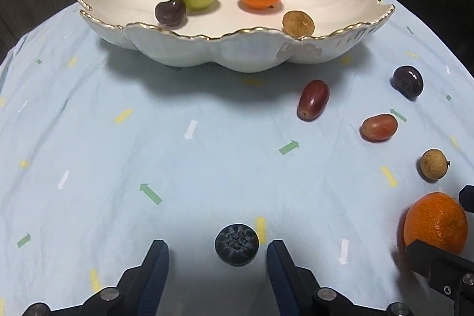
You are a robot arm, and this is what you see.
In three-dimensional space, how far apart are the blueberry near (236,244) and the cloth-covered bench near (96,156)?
11.0cm
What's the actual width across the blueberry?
2.2cm
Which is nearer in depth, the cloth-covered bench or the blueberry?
the blueberry
